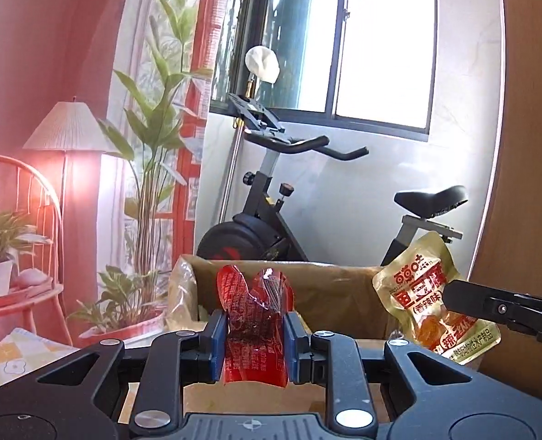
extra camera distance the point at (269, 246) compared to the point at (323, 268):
0.9 m.
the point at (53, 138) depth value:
0.7 m.
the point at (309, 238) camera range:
1.5 m.
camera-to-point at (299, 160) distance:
1.5 m.
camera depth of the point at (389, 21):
1.3 m.
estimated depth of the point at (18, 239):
0.6 m.
